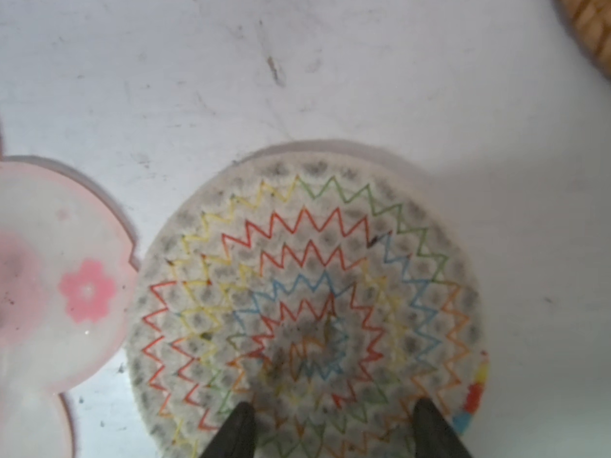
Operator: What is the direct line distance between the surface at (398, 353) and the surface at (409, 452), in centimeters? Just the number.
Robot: 2.7
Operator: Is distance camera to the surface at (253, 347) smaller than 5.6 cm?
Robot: No
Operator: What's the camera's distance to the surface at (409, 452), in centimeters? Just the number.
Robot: 9.1
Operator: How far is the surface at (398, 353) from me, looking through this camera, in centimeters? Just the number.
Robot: 9.0
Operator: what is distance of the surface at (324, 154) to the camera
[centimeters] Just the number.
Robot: 9.0
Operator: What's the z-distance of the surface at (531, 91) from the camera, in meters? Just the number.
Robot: 0.083
